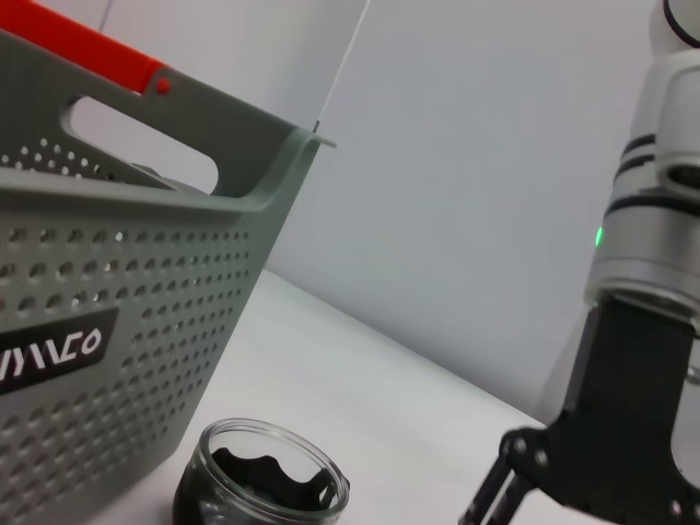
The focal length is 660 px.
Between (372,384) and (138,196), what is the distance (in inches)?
18.23

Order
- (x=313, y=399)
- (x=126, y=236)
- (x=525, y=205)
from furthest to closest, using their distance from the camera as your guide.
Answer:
1. (x=525, y=205)
2. (x=313, y=399)
3. (x=126, y=236)

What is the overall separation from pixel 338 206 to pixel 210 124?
1.561ft

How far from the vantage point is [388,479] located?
457 mm

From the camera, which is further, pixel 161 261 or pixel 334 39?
pixel 334 39

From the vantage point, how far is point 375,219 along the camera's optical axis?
0.840 meters

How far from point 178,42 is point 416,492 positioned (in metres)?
0.427

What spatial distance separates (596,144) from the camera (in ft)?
2.516

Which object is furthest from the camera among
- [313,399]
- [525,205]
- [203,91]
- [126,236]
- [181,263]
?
[525,205]

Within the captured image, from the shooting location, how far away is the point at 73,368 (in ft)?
0.710

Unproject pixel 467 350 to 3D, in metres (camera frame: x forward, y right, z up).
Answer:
(0.818, 0.152, -0.102)

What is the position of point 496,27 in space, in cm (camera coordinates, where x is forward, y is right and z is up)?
(79.0, 17.9, 28.2)

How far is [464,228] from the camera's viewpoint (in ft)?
2.662

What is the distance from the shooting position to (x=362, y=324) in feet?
2.701

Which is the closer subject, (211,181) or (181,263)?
(181,263)

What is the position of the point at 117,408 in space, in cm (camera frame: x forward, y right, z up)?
(25.7, -8.6, -5.4)

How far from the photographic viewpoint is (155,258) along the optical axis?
230 mm

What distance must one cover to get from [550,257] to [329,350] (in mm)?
299

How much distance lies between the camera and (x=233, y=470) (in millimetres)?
328

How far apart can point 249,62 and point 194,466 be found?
1.737 feet

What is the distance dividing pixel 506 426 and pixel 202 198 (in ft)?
1.740

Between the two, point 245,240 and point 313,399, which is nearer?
point 245,240

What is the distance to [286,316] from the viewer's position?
71.4 centimetres
